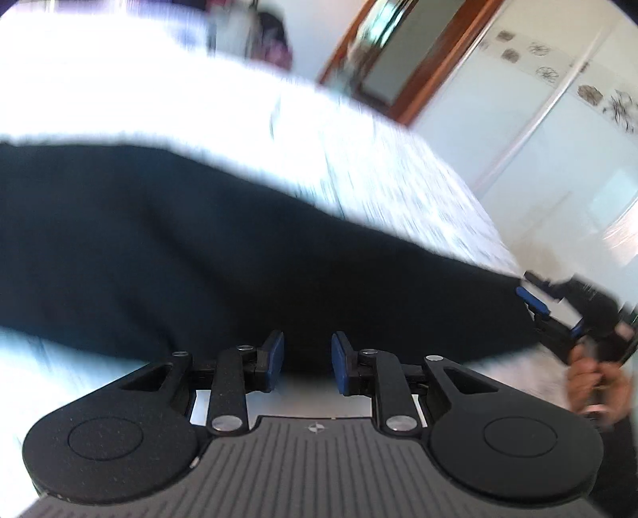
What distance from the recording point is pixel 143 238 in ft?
0.57

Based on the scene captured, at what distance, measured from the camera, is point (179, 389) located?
7.3 centimetres

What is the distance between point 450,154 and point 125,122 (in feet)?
4.38

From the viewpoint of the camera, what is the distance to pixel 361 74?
362.1 centimetres

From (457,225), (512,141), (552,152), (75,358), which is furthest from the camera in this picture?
(512,141)

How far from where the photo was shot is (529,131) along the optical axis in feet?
2.55

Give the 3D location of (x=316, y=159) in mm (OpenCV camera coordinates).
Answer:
(3, -142, 378)

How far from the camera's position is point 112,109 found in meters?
0.26

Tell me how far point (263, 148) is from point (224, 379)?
312mm

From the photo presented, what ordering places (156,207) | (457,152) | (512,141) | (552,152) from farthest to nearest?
(457,152)
(512,141)
(552,152)
(156,207)

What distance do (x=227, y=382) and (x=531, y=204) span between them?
103.1 centimetres

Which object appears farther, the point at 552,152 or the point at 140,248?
the point at 552,152

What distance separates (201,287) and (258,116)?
1.035 ft

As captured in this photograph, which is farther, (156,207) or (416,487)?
(156,207)

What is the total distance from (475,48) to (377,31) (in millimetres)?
3019

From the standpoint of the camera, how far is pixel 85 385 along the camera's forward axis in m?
0.11

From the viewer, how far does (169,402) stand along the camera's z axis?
0.06 m

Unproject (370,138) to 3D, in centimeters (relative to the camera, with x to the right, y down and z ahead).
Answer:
(11.1, -25.5, 54.6)

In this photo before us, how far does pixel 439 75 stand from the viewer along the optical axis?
1281 mm

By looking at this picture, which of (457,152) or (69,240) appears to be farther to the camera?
(457,152)

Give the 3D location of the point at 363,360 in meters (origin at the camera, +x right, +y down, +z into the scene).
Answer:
(0.018, 0.034, 0.102)

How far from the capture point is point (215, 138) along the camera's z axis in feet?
1.00

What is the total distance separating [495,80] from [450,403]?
1488mm
